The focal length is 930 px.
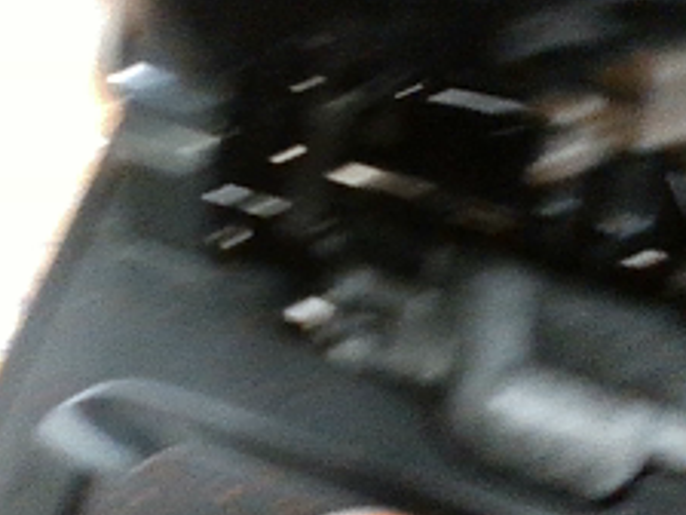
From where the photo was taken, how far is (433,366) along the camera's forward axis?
0.11 metres

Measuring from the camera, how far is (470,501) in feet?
0.34

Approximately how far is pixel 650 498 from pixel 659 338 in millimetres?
32

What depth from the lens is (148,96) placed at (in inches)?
3.87

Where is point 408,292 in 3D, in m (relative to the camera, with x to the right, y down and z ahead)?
(0.008, 0.004, 0.108)

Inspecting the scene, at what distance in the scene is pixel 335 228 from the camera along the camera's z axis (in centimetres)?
11.6

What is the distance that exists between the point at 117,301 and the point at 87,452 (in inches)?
0.68

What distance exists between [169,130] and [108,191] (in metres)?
0.02

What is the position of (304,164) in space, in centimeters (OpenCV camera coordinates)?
(-0.5, -1.2, 11.6)

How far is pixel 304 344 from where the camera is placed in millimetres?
109

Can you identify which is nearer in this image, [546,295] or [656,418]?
[546,295]

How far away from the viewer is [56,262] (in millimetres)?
110

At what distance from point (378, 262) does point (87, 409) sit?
3.7 centimetres

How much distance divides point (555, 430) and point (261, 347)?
34mm

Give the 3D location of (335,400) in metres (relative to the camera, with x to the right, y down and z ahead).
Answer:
(-0.001, 0.016, 0.106)

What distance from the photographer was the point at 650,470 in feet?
0.35

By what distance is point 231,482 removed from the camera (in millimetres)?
108

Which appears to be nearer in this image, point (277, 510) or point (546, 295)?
point (546, 295)

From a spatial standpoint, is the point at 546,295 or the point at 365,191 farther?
the point at 365,191

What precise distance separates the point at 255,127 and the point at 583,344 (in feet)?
0.16

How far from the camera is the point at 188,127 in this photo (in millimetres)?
99
